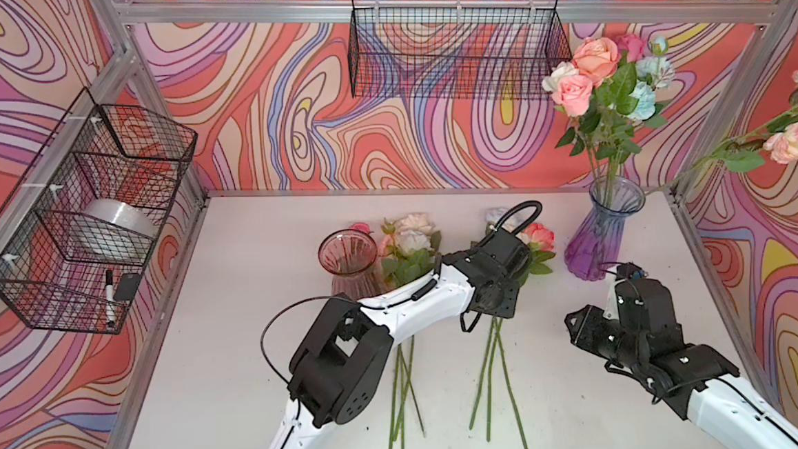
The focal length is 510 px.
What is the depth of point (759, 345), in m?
1.009
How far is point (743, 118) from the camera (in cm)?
105.9
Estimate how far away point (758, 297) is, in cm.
101.5
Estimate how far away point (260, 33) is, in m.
0.967
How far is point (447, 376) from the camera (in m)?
0.933
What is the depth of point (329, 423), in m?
0.581
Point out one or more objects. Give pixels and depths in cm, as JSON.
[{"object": "salmon pink rose stem", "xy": [596, 58], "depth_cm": 77.9}, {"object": "hot pink rose stem", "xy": [633, 47], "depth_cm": 88.1}, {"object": "silver tape roll", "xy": [109, 217], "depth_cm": 75.1}]
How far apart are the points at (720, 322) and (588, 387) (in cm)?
32.8
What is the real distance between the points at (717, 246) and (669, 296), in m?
0.645
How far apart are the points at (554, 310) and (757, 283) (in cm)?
40.8
